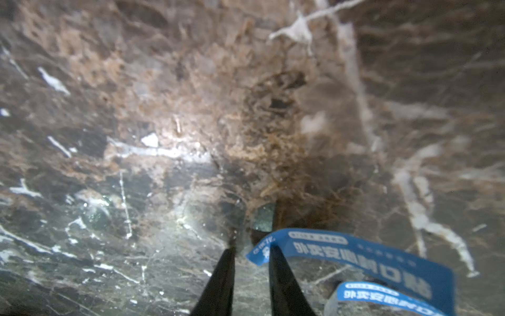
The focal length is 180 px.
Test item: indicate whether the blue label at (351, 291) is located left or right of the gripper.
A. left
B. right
B. right
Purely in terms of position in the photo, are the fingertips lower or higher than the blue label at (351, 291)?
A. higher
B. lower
A. higher
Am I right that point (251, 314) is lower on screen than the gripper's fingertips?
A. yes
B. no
A. yes
